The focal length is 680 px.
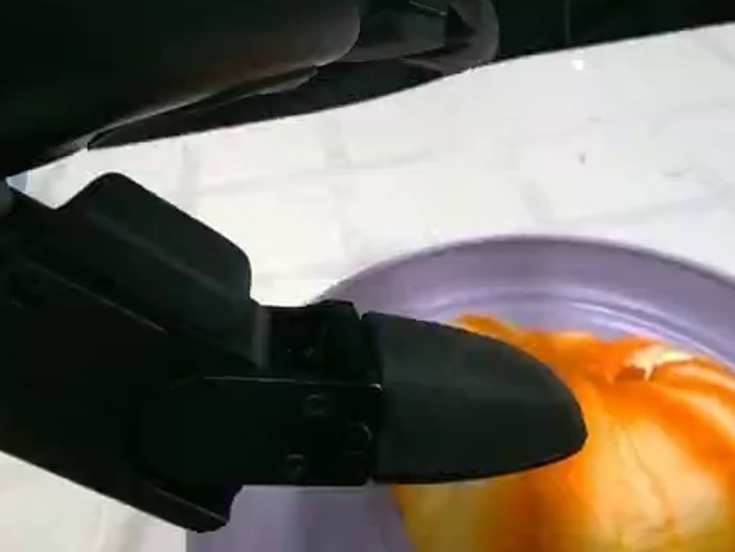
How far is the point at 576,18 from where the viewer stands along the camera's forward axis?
693 millimetres

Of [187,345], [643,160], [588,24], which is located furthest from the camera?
[588,24]

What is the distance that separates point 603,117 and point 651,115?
29 millimetres

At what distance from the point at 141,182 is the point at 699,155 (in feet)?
1.059

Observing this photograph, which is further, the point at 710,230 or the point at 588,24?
the point at 588,24

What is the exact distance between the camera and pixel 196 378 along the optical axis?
0.092 metres

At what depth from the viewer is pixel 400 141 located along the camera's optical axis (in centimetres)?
41.3

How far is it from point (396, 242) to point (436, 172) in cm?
7.0

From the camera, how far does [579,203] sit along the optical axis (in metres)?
0.341

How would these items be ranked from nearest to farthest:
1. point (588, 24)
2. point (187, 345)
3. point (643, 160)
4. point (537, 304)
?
1. point (187, 345)
2. point (537, 304)
3. point (643, 160)
4. point (588, 24)

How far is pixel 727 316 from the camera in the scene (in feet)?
0.772

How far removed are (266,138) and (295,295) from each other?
16.7 cm

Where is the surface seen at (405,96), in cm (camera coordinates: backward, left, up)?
(-46.5, -2.6, 12.6)

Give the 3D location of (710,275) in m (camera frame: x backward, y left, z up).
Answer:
(-0.241, -0.123, 0.000)

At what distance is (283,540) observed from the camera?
7.85 inches

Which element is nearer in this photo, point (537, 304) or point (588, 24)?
point (537, 304)

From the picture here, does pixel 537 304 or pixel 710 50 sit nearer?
pixel 537 304

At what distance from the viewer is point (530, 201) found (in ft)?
1.137

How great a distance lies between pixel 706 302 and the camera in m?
0.240

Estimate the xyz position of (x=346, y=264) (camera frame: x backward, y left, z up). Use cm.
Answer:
(-32.0, 1.0, 0.6)

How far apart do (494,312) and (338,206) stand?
131 millimetres

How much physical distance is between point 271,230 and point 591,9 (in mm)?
512

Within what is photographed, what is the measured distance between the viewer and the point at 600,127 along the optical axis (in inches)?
15.84
